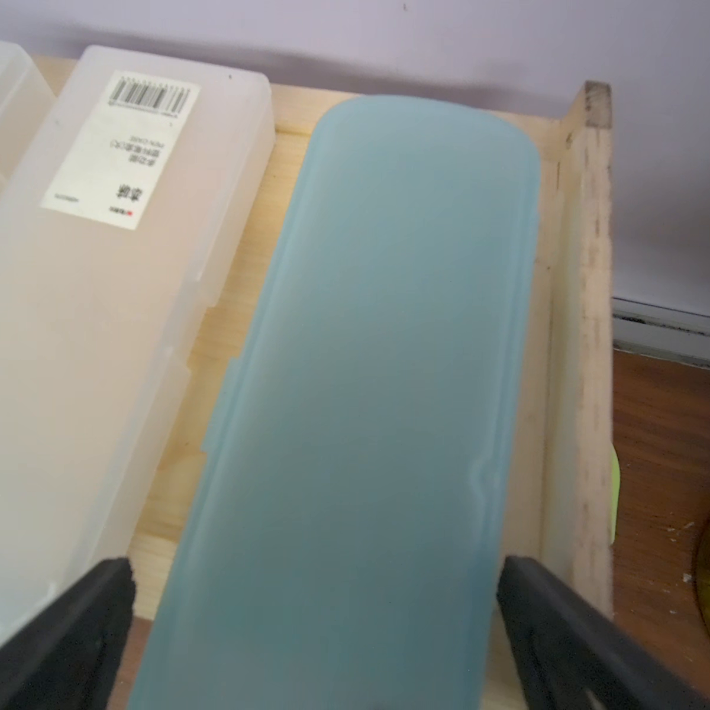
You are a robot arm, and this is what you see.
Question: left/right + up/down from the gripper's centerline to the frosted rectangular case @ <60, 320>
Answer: left: 0.076 m / up: 0.042 m

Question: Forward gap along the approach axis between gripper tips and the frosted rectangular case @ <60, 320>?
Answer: 0.051 m

